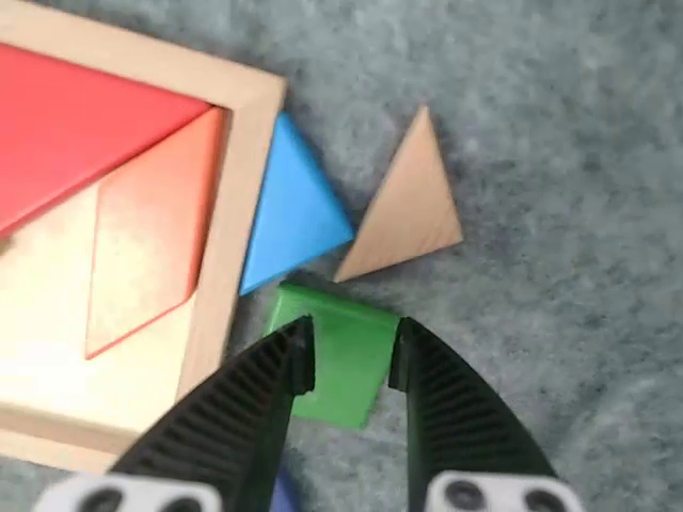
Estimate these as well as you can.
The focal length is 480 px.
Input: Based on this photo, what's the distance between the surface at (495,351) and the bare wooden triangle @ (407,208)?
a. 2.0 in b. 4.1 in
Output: a
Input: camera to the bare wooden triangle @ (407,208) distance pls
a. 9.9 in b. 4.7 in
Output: b
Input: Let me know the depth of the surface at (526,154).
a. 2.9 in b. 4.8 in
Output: b
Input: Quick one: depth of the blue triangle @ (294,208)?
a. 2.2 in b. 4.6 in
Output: b
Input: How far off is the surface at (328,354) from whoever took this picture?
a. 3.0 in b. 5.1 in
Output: b
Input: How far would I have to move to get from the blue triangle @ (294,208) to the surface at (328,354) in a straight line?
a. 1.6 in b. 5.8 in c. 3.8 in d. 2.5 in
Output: a
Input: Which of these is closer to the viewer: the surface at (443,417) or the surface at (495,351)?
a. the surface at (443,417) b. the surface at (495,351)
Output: a
